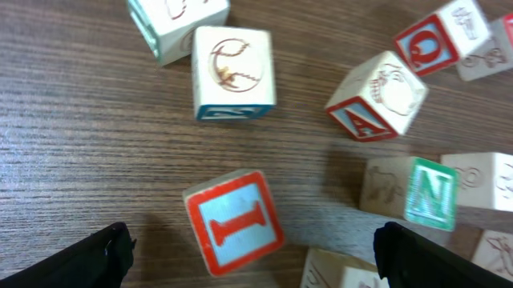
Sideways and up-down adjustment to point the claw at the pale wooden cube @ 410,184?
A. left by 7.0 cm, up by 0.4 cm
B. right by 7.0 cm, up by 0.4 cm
B
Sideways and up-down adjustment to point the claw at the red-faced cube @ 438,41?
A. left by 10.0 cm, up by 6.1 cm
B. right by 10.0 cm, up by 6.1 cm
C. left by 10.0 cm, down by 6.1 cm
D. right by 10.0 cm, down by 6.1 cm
B
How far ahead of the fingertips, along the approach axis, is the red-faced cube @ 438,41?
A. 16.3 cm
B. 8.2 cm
B
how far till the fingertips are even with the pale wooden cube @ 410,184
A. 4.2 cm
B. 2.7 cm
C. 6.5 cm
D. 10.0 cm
B
